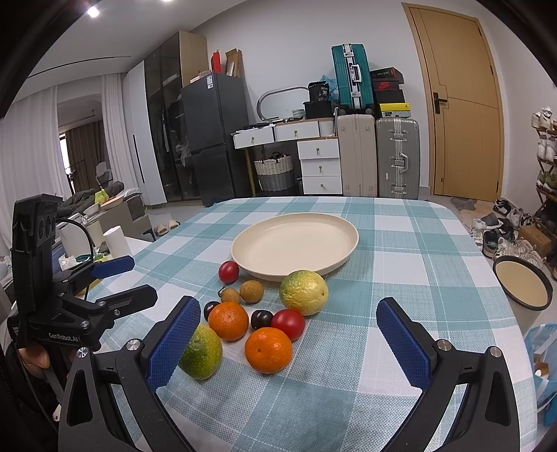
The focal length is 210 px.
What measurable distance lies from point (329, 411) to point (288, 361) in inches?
2.36

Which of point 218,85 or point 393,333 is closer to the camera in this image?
point 393,333

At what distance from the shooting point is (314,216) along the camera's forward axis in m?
0.435

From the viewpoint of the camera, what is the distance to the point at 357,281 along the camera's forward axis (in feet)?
0.908

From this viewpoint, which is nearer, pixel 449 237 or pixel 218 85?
pixel 449 237

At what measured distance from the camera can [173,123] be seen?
2.324m

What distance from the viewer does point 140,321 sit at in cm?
24.4

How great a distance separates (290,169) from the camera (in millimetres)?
2181

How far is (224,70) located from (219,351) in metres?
2.850

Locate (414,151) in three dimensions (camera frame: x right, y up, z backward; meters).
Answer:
(1.162, 0.820, -1.595)

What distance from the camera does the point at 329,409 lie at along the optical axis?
0.436 feet

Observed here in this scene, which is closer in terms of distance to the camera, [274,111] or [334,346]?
[334,346]

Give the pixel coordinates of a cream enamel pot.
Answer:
[524,284]

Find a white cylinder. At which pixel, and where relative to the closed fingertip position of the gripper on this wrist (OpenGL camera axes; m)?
[118,239], offset (-0.620, 0.038, -0.464)

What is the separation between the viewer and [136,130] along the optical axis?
8.255ft

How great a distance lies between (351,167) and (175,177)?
93.82 inches

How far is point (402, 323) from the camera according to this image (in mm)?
77

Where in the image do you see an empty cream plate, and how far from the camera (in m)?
[294, 243], 0.382 m

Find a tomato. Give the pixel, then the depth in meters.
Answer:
(288, 323), 0.196 meters

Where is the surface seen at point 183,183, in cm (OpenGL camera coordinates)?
(-148.5, 80.2, -269.1)

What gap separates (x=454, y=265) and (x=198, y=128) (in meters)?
2.502
